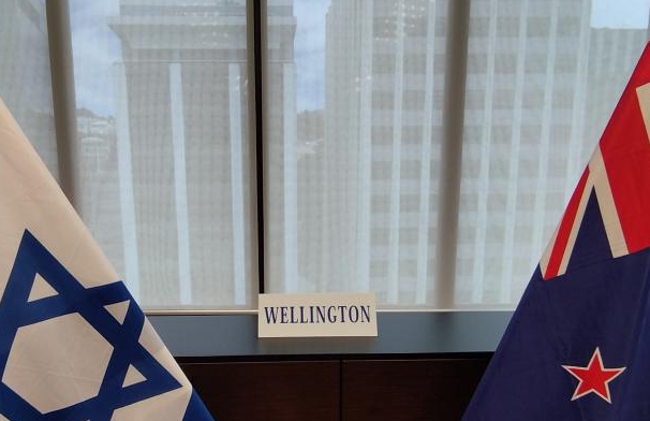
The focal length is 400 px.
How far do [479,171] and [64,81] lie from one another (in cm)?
186

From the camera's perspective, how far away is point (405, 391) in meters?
1.19

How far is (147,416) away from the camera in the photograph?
26.7 inches

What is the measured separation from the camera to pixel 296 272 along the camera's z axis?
6.12 ft

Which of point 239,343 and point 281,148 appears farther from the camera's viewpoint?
point 281,148

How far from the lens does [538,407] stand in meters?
0.93

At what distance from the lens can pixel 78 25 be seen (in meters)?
1.57

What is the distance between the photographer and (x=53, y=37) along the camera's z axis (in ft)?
5.09

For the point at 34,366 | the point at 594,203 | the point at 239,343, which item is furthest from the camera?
the point at 239,343

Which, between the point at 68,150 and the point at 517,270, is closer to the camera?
the point at 68,150

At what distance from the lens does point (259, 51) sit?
1656 mm

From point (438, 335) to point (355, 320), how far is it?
27 cm

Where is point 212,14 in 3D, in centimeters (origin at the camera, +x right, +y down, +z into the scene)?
(-48, -83, 163)

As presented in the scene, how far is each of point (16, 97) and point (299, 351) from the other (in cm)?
158

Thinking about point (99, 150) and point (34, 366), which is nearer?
point (34, 366)

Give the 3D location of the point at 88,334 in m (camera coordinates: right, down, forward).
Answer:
(-0.41, 0.21, 0.64)

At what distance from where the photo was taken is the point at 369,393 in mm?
1177

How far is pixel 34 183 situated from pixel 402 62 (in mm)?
1521

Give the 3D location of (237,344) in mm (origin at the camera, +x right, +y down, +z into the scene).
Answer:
(-273, 405, 1201)

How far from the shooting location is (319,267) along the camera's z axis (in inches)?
73.6

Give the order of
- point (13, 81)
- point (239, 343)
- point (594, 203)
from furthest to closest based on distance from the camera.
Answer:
point (13, 81) > point (239, 343) > point (594, 203)

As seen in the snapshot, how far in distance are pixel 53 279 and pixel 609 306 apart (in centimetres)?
107

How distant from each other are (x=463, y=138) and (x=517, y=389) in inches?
45.7
